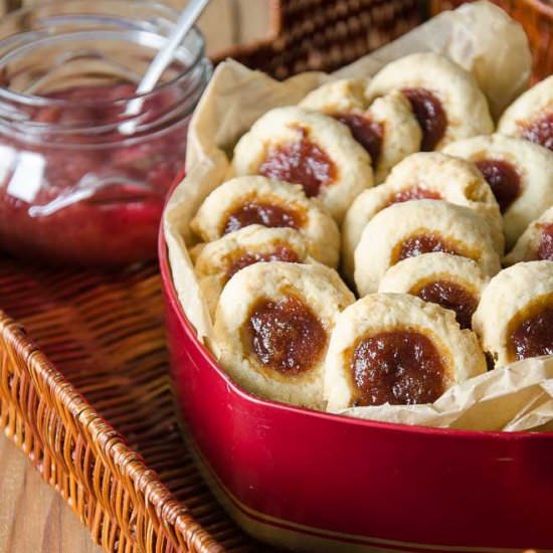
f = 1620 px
Can you measure the red jam filling at (397, 369) to the jam-filled cookie at (397, 352)? (in millimetres) 6
Verify: width of the jam-filled cookie at (397, 352) > 30 millimetres? yes
Looking at the picture, what's the actual width of the red jam filling at (397, 369)? (in millimetres) 31
